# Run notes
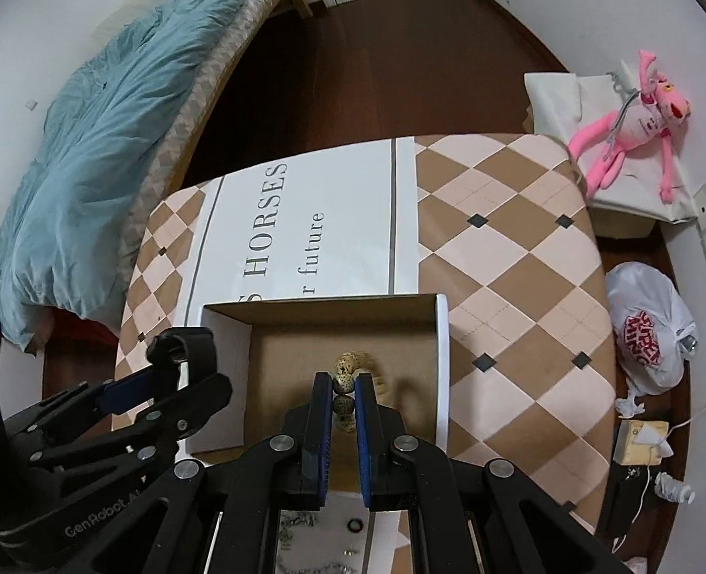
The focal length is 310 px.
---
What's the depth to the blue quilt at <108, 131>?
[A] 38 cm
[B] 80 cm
[A]
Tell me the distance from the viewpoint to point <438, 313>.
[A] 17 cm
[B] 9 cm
[A]
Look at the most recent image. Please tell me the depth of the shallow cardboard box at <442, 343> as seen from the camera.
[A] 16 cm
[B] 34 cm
[A]
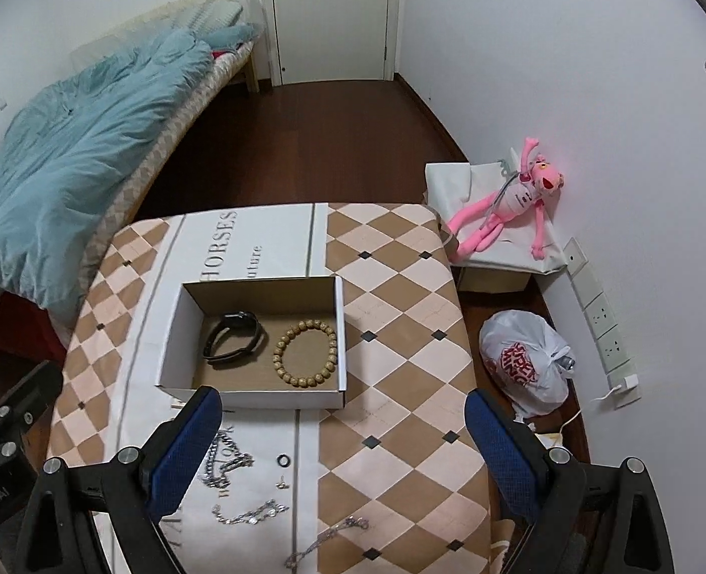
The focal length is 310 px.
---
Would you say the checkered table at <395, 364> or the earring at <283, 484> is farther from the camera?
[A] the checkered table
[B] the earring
[A]
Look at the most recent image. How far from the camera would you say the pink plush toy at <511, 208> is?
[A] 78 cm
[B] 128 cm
[A]
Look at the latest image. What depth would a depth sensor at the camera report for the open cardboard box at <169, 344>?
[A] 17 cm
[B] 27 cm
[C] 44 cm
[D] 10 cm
[B]
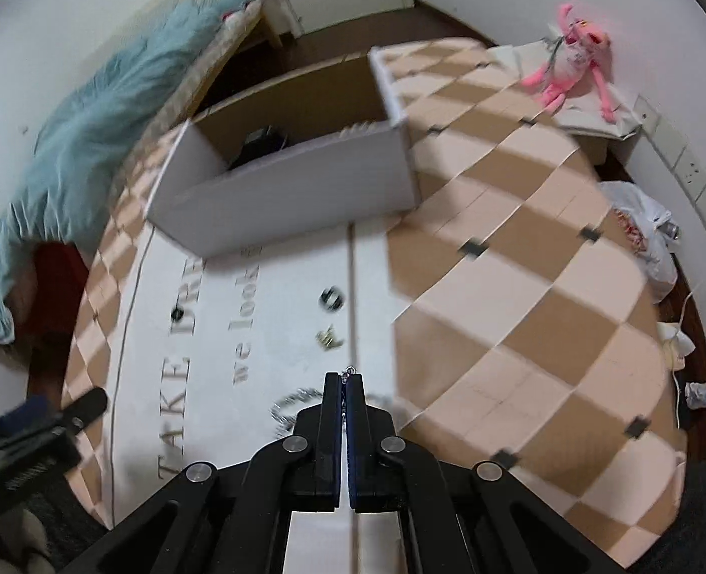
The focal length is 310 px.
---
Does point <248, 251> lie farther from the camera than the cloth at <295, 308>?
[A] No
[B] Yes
[B]
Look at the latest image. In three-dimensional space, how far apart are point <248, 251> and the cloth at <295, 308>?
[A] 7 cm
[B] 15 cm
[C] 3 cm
[A]
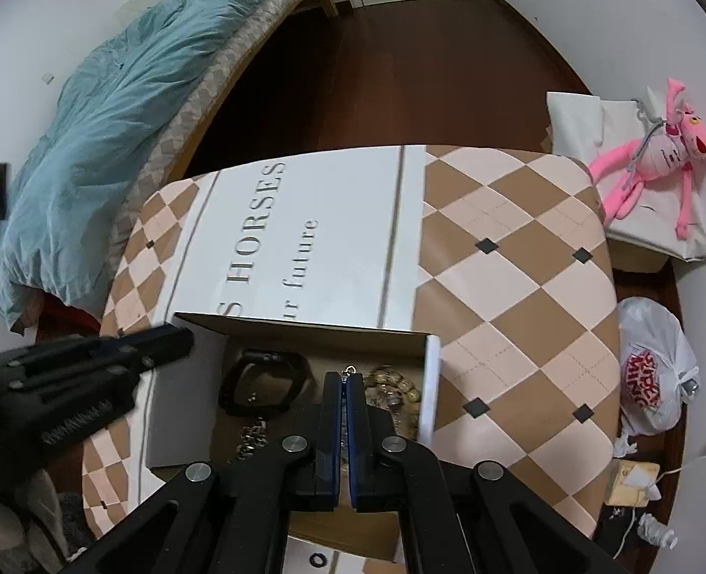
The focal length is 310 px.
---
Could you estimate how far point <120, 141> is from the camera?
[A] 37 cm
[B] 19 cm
[A]
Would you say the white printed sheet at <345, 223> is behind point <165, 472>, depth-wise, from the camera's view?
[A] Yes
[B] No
[A]
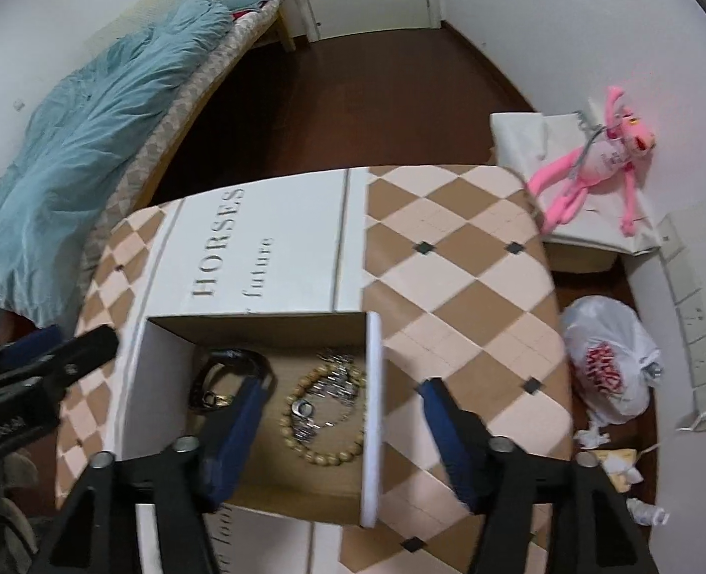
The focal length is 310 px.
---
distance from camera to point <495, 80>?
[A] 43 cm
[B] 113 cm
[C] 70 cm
[B]
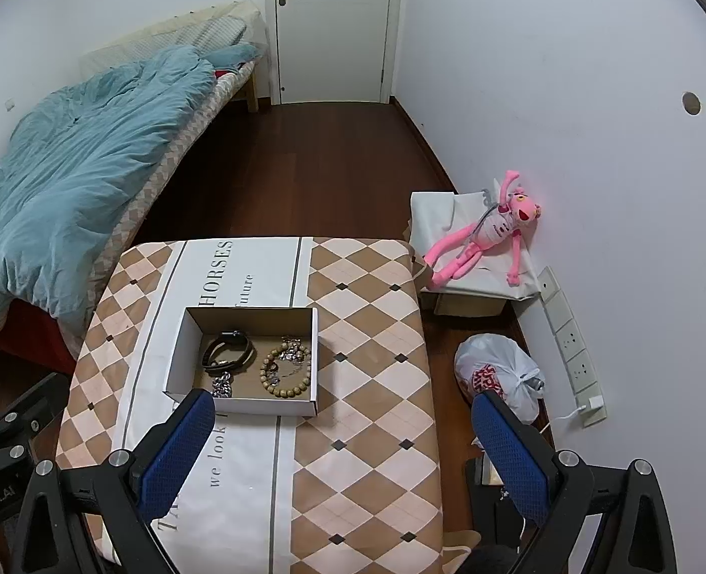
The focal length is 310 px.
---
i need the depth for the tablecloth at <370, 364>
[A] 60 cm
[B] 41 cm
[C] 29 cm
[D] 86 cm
[B]
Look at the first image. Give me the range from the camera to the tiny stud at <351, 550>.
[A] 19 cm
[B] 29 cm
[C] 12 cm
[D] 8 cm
[A]
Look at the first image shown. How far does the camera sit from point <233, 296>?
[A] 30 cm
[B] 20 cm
[A]
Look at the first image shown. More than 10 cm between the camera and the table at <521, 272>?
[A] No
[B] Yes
[B]
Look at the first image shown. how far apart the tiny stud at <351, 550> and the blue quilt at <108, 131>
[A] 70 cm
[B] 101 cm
[A]
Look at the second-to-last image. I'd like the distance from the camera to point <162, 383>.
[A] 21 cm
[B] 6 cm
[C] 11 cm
[A]
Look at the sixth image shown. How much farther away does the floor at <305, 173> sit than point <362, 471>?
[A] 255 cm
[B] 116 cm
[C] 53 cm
[B]
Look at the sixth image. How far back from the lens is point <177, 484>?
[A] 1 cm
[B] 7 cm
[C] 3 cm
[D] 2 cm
[B]
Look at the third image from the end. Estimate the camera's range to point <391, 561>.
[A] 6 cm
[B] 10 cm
[B]
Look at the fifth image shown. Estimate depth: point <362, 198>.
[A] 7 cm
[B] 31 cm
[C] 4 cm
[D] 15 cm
[B]
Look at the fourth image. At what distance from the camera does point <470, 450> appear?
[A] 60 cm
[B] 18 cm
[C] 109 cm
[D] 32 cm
[B]
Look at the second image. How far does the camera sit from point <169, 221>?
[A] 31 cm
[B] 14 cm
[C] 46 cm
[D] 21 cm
[C]
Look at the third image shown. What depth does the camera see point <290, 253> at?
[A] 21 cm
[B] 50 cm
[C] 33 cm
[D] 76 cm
[A]
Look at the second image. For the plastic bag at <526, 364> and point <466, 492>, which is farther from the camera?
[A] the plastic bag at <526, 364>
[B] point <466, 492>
[A]
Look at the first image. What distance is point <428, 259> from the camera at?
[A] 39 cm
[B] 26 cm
[B]
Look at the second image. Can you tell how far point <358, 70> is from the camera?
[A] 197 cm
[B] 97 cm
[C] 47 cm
[A]
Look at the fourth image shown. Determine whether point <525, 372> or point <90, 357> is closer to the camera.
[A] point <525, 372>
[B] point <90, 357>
[B]
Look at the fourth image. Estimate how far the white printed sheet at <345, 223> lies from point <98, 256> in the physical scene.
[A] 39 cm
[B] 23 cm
[A]
